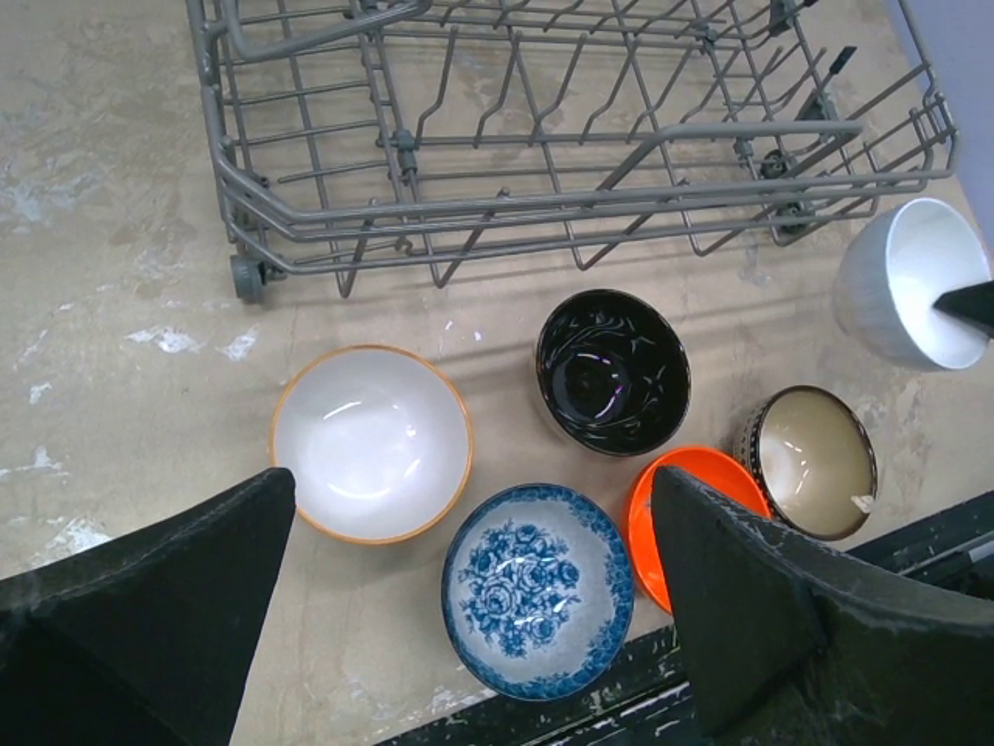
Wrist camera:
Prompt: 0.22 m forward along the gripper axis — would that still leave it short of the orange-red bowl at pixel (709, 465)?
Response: no

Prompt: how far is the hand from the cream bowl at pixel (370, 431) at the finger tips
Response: 0.236 m from the fingertips.

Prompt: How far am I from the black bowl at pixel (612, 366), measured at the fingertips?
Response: 0.307 m, roughly.

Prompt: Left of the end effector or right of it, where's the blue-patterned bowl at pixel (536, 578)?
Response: I'd say right.

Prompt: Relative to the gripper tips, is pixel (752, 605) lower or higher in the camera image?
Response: In the camera image, pixel (752, 605) appears lower than the gripper tips.

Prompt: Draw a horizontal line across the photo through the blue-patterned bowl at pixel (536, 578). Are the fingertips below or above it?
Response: The fingertips appear above the blue-patterned bowl at pixel (536, 578) in the photo.

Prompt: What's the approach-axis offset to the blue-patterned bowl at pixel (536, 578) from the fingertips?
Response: 0.086 m ahead.

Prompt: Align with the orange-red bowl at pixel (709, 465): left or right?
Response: My answer: right.

